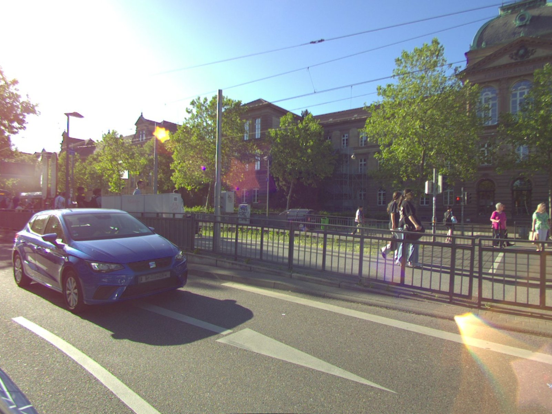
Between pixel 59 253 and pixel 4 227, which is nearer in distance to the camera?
pixel 59 253

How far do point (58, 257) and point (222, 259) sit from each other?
338cm

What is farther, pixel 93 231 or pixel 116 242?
pixel 93 231

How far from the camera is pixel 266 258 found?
819cm

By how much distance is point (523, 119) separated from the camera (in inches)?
822

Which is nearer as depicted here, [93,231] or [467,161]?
[93,231]

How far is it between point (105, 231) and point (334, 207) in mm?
48116

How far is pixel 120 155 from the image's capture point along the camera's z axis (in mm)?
30286

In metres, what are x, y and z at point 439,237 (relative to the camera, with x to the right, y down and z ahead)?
(2.41, 0.44, 5.11)

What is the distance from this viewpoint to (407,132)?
2601 centimetres

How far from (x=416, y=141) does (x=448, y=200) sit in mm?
28203

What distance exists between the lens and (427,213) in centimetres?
4902

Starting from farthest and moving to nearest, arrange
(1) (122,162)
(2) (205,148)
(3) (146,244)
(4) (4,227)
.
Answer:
(2) (205,148), (1) (122,162), (4) (4,227), (3) (146,244)

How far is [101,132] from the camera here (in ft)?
87.0

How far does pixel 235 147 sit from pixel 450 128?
21.8 meters

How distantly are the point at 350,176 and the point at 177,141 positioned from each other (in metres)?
28.1

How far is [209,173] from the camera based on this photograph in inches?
1529

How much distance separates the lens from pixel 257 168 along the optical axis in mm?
50256

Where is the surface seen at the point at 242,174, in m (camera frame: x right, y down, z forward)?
(-4.27, -3.96, 43.44)

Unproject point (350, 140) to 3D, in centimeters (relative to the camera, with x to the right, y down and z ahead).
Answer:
(1212, -1053, 5638)

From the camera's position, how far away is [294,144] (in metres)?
33.2

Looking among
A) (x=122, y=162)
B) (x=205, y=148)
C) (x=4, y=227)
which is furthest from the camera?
(x=205, y=148)

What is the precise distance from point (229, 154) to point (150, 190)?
29328 mm
